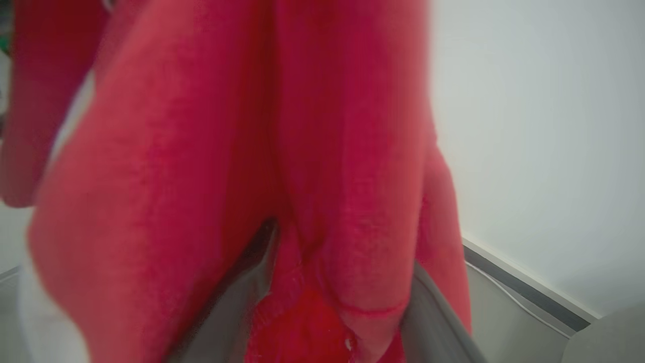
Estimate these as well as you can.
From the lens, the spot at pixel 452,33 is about 360 millimetres away.
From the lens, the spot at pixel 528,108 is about 351 millimetres away.
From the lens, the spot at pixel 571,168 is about 352 millimetres away.
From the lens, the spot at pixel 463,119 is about 412 millimetres away.
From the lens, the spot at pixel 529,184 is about 389 millimetres away.
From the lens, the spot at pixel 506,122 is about 374 millimetres away.
